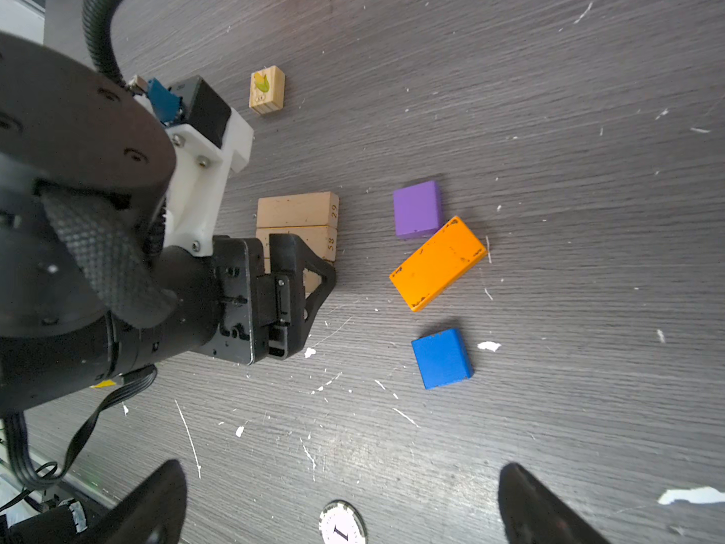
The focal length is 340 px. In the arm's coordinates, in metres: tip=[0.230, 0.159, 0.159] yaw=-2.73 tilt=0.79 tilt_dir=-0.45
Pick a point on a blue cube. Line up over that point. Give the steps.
Blue cube: pixel (441, 359)
Spot straight below the gripper: (464, 389)
Gap right in the image ≈ -0.009 m
Gap up in the image ≈ 0.019 m
Image right, in the arm's axes = (cos(yaw), sin(yaw)) = (cos(-2.73), sin(-2.73)) = (-0.916, -0.400)
Image up, in the arm's axes = (-sin(yaw), cos(yaw)) = (0.400, -0.916)
Move = gap right · image right + gap up · image up = -0.009 · (-0.916, -0.400) + 0.019 · (0.400, -0.916) = (0.016, -0.014) m
New position = tip + move = (0.230, 0.159) + (0.016, -0.014) = (0.246, 0.145) m
Length of the move = √(0.016² + (-0.014)²) = 0.021 m
Lined up before moving (within 0.02 m)? 0.021 ≥ 0.02, so no
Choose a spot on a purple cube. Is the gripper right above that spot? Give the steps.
Purple cube: pixel (417, 210)
Spot straight below the gripper: (464, 389)
Gap right in the image ≈ -0.022 m
Gap up in the image ≈ 0.110 m
Image right, in the arm's axes = (cos(yaw), sin(yaw)) = (cos(-2.73), sin(-2.73)) = (-0.916, -0.400)
Image up, in the arm's axes = (-sin(yaw), cos(yaw)) = (0.400, -0.916)
Move = gap right · image right + gap up · image up = -0.022 · (-0.916, -0.400) + 0.110 · (0.400, -0.916) = (0.064, -0.092) m
New position = tip + move = (0.230, 0.159) + (0.064, -0.092) = (0.294, 0.067) m
Length of the move = √(0.064² + (-0.092)²) = 0.112 m
Lined up (within 0.02 m)? 0.112 ≥ 0.02, so no
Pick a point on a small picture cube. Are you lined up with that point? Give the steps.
Small picture cube: pixel (266, 90)
Spot straight below the gripper: (464, 389)
Gap right in the image ≈ -0.154 m
Gap up in the image ≈ 0.233 m
Image right, in the arm's axes = (cos(yaw), sin(yaw)) = (cos(-2.73), sin(-2.73)) = (-0.916, -0.400)
Image up, in the arm's axes = (-sin(yaw), cos(yaw)) = (0.400, -0.916)
Move = gap right · image right + gap up · image up = -0.154 · (-0.916, -0.400) + 0.233 · (0.400, -0.916) = (0.234, -0.152) m
New position = tip + move = (0.230, 0.159) + (0.234, -0.152) = (0.464, 0.007) m
Length of the move = √(0.234² + (-0.152)²) = 0.279 m
Lined up (within 0.02 m)? 0.279 ≥ 0.02, so no
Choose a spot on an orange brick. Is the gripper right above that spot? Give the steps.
Orange brick: pixel (437, 262)
Spot straight below the gripper: (464, 389)
Gap right in the image ≈ -0.009 m
Gap up in the image ≈ 0.076 m
Image right, in the arm's axes = (cos(yaw), sin(yaw)) = (cos(-2.73), sin(-2.73)) = (-0.916, -0.400)
Image up, in the arm's axes = (-sin(yaw), cos(yaw)) = (0.400, -0.916)
Move = gap right · image right + gap up · image up = -0.009 · (-0.916, -0.400) + 0.076 · (0.400, -0.916) = (0.039, -0.066) m
New position = tip + move = (0.230, 0.159) + (0.039, -0.066) = (0.269, 0.093) m
Length of the move = √(0.039² + (-0.066)²) = 0.077 m
Lined up (within 0.02 m)? 0.077 ≥ 0.02, so no
